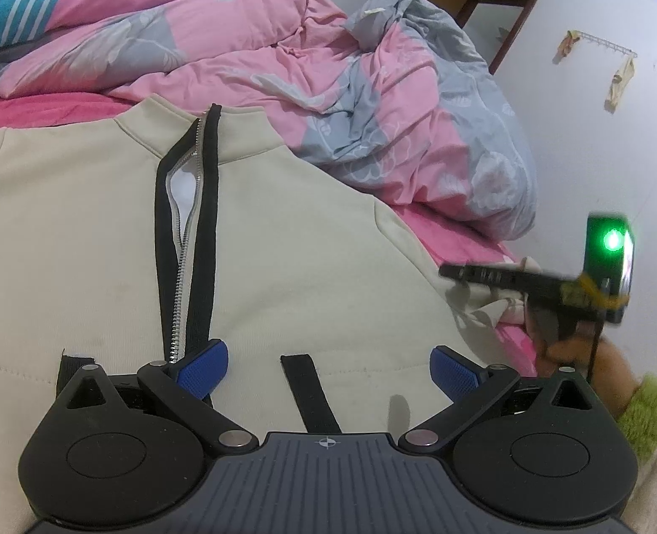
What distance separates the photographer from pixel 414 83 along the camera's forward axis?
0.423 m

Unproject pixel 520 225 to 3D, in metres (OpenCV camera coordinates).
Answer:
(0.377, -0.084, 0.533)

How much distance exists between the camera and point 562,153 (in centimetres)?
108.9

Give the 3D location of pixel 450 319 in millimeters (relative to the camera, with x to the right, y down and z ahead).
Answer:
(98, 42, 238)

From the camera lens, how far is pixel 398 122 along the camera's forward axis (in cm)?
38.5

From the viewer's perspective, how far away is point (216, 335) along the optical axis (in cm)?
14.4

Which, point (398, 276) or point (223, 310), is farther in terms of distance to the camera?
point (398, 276)

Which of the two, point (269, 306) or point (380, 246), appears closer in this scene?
point (269, 306)

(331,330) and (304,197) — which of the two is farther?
(304,197)

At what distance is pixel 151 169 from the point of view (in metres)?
0.221

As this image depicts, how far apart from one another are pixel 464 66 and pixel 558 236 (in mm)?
924

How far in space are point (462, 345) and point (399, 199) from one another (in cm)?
24.5

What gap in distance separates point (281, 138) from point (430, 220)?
0.268 meters

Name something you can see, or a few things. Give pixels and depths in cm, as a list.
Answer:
- black-edged zipper (182, 265): 16.8 cm
- crumpled pink-and-grey duvet (370, 93): 40.5 cm

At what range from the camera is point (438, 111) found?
436mm

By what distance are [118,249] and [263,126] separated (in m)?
0.211

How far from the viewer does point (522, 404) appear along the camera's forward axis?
75 mm

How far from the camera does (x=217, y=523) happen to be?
0.114ft
